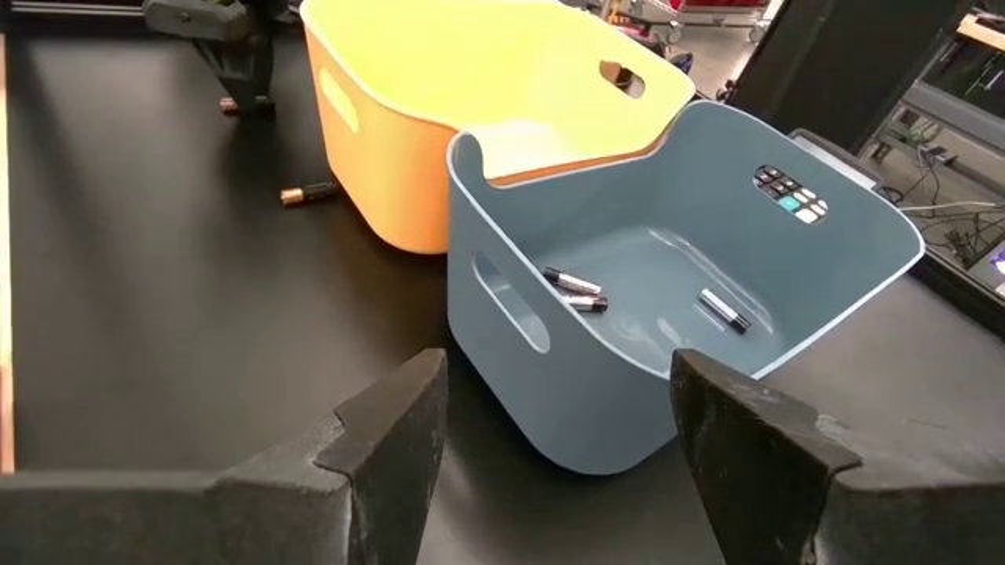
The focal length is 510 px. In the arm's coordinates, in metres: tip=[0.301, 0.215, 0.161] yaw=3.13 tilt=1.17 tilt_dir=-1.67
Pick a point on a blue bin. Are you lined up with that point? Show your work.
Blue bin: at (850, 283)
Spot straight below the gripper: below the image
Offset right in the image ≈ 0.249 m
Offset up in the image ≈ 0.183 m
Image right, in the arm's axes = (cos(yaw), sin(yaw)) = (cos(3.13), sin(3.13)) = (-1.000, 0.012)
Image up, in the arm's axes = (-sin(yaw), cos(yaw)) = (-0.012, -1.000)
Move = offset right × image right + offset up × image up = 0.249 × (-1.000, 0.012) + 0.183 × (-0.012, -1.000) = (-0.251, -0.180) m
Target = tip + move = (0.301, 0.215) + (-0.251, -0.180) = (0.050, 0.035) m
Length of the move = √((-0.251)² + (-0.180)²) = 0.309 m
Lined up (within 0.02 m)? 0.309 ≥ 0.02, so no
